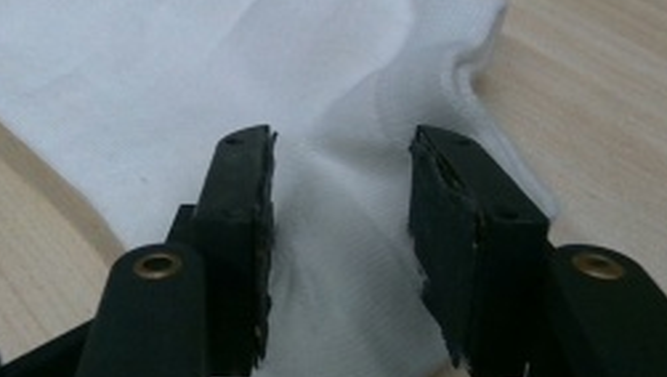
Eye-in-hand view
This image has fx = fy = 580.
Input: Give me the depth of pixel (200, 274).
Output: about 0.066 m
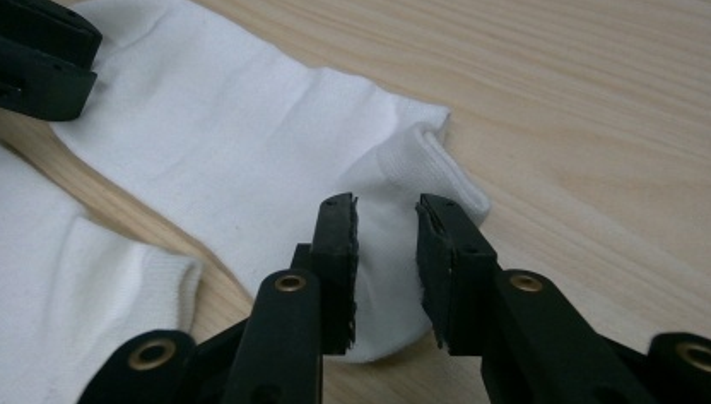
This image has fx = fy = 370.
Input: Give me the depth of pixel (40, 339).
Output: about 0.091 m
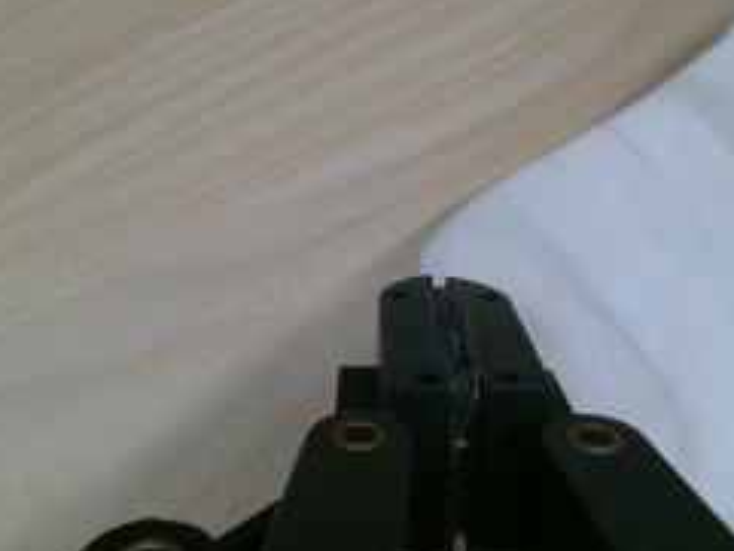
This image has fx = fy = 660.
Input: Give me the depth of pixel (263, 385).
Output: about 0.128 m
